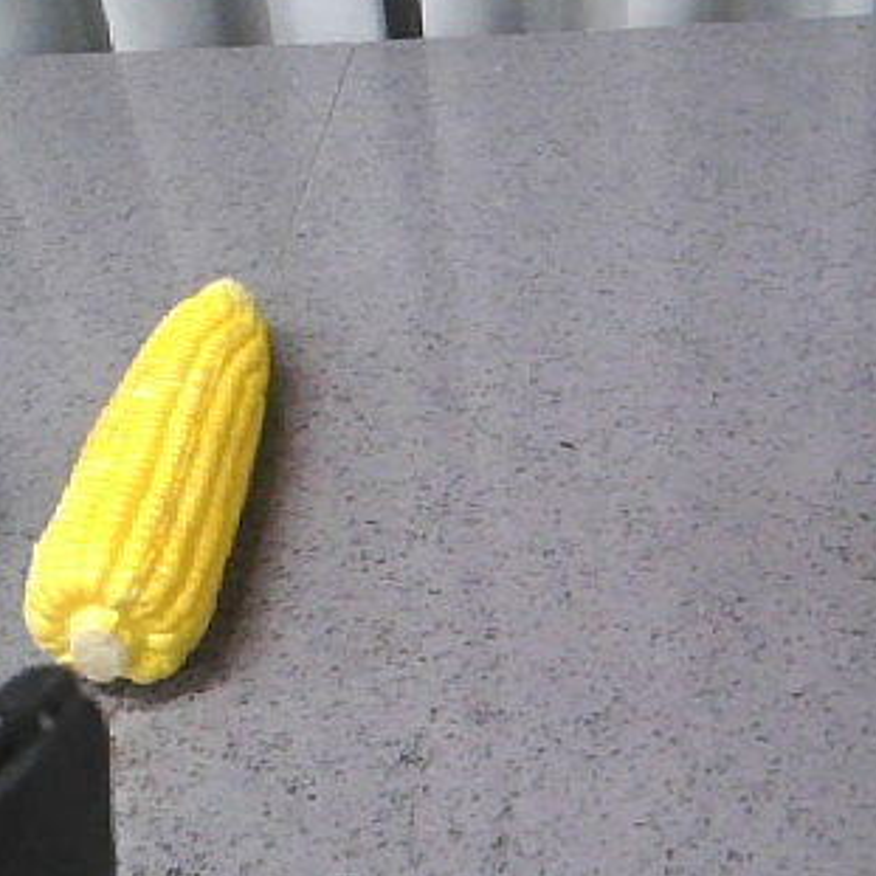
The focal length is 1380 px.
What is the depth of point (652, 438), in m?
0.47
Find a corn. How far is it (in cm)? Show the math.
Position in the image: (133, 547)
Endpoints: (85, 443), (237, 517)
Size in pixels = √((237 − 85)² + (517 − 443)²) = 169 px
Real size ≈ 4.9 cm
Distance from the camera = focal length × real size ÷ size in pixels = 1380 × 4.9 ÷ 169 = 40.0 cm
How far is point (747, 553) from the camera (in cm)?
41.8
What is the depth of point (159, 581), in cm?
37.1
